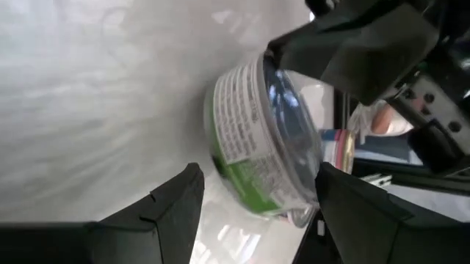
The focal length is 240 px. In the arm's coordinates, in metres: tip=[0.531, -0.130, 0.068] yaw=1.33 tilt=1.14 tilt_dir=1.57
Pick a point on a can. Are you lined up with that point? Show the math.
Can: at (264, 139)
Going straight down, the gripper lands at: (259, 175)
Error right in the image ≈ -0.002 m
Error up in the image ≈ 0.017 m
Image right, in the arm's axes = (cos(yaw), sin(yaw)) = (cos(1.33), sin(1.33)) = (0.238, 0.971)
Image up, in the arm's axes = (-sin(yaw), cos(yaw)) = (-0.971, 0.238)
Move = error right × image right + error up × image up = -0.002 × (0.238, 0.971) + 0.017 × (-0.971, 0.238) = (-0.017, 0.002) m
Goal = tip + move = (0.531, -0.130) + (-0.017, 0.002) = (0.514, -0.128) m
Length of the move = √((-0.017)² + 0.002²) = 0.017 m
Lined up (within 0.02 m)? 0.017 < 0.02, so yes
